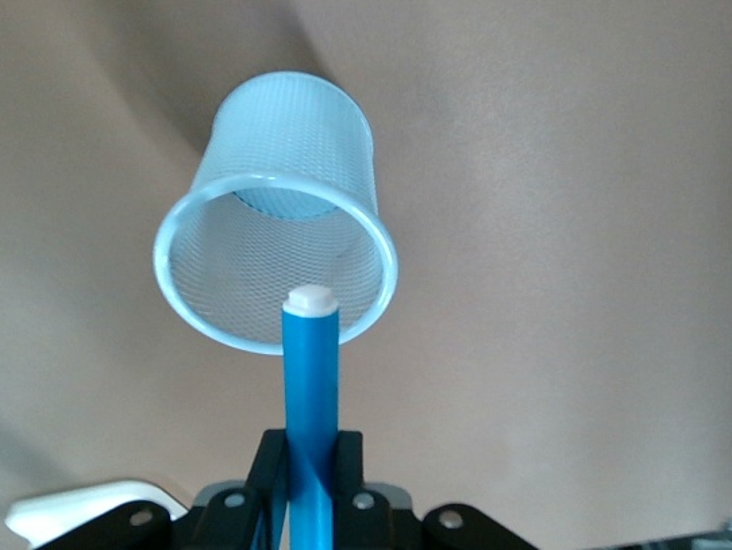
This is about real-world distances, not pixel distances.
> Report the point-to-point distance between the point at column 110, row 96 and the point at column 585, row 93. Answer in a sentence.
Taking depth into account, the point at column 110, row 96 and the point at column 585, row 93 are 0.224 meters apart.
> Report the point-to-point distance between the point at column 218, row 106 and the point at column 77, row 520. Answer in a sentence.
Taking depth into account, the point at column 218, row 106 and the point at column 77, row 520 are 0.463 meters apart.
> Report the point-to-point distance between the point at column 207, row 175 and the point at column 650, row 279. Answer in a sentence.
Taking depth into account, the point at column 207, row 175 and the point at column 650, row 279 are 0.283 meters apart.
